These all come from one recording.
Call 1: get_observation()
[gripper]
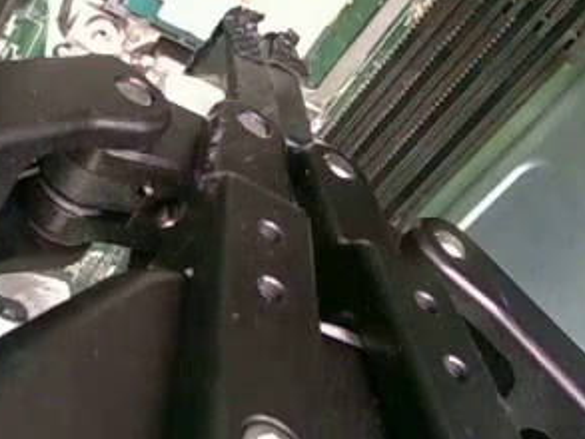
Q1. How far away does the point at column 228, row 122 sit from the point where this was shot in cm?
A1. Relative to the camera, the point at column 228, row 122 sits at a depth of 12.0 cm.

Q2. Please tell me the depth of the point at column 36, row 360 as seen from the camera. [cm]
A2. The point at column 36, row 360 is at a depth of 6.7 cm.

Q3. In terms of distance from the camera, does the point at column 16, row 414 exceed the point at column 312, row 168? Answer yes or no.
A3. no

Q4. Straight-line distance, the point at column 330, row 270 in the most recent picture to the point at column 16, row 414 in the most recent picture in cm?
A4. The point at column 330, row 270 in the most recent picture and the point at column 16, row 414 in the most recent picture sit about 5.4 cm from each other.

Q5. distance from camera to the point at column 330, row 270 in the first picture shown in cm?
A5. Looking through the camera, the point at column 330, row 270 in the first picture shown is about 10.9 cm away.

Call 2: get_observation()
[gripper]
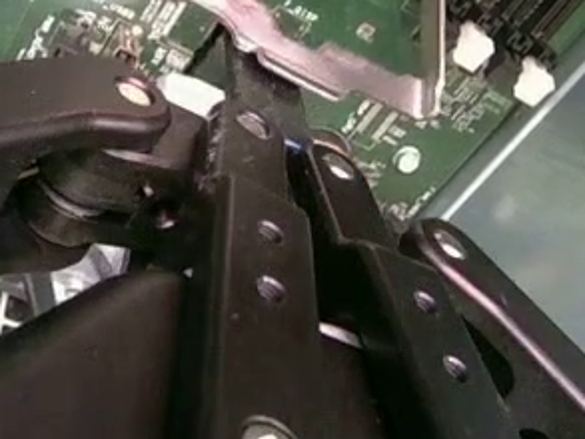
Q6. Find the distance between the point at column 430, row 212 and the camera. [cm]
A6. The point at column 430, row 212 appears at a camera distance of 24.4 cm.

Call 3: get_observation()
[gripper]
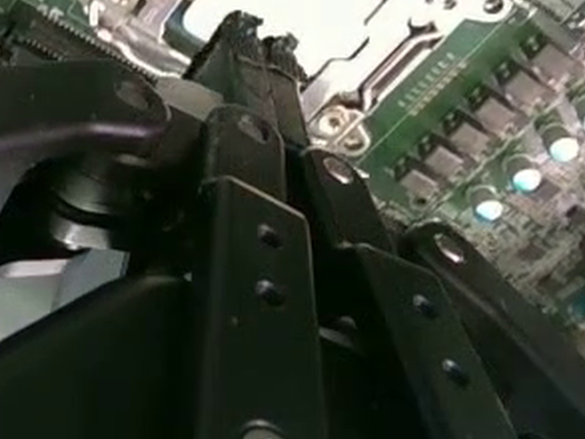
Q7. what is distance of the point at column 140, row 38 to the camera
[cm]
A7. Seen from the camera, the point at column 140, row 38 lies at a depth of 20.5 cm.

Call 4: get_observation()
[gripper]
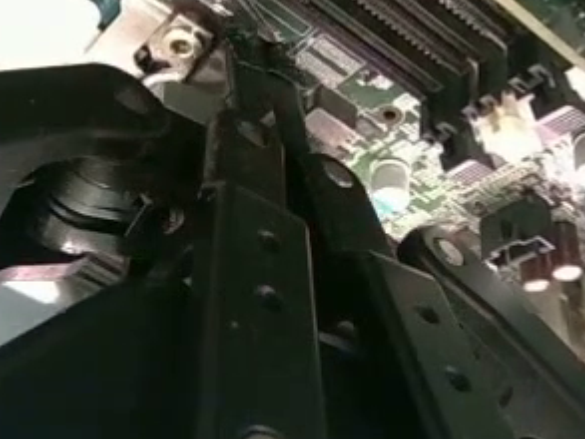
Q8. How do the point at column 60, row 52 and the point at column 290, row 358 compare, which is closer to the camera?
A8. Between the point at column 60, row 52 and the point at column 290, row 358, the lens is nearest to the point at column 290, row 358.

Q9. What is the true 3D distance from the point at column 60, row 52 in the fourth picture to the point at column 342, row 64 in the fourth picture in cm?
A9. As the crow flies, the point at column 60, row 52 in the fourth picture to the point at column 342, row 64 in the fourth picture is 5.6 cm.

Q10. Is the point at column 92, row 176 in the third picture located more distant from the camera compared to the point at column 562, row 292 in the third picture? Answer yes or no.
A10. no

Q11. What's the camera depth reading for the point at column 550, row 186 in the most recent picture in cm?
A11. The point at column 550, row 186 in the most recent picture lies at roughly 17.8 cm from the camera.

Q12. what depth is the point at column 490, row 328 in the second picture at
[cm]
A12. From where the picture was taken, the point at column 490, row 328 in the second picture is about 11.4 cm away.

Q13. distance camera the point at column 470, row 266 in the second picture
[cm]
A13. The distance between the lens and the point at column 470, row 266 in the second picture is 12.4 cm.

